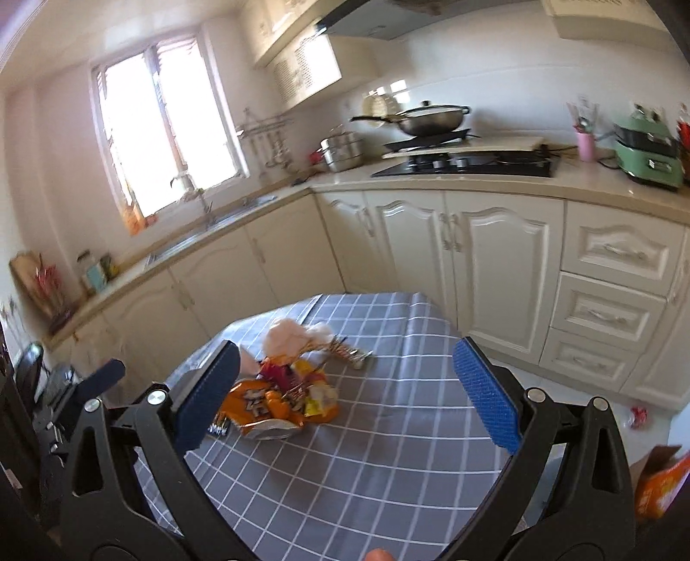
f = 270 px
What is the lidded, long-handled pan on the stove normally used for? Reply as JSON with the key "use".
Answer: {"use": "cooking food"}
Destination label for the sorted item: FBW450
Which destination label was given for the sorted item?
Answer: The destination label given is FBW450.
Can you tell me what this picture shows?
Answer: It shows a kitchen with cream cabinets and a bright window, seen from behind an open black gripper with blue pads facing a table with a grid-patterned cover and a pile of crumpled wrappers.
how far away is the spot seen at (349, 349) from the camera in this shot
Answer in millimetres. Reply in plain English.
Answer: The spot seen at (349, 349) is at a depth of 377 mm.
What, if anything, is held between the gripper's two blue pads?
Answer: The gripper is not holding anything between its pads.
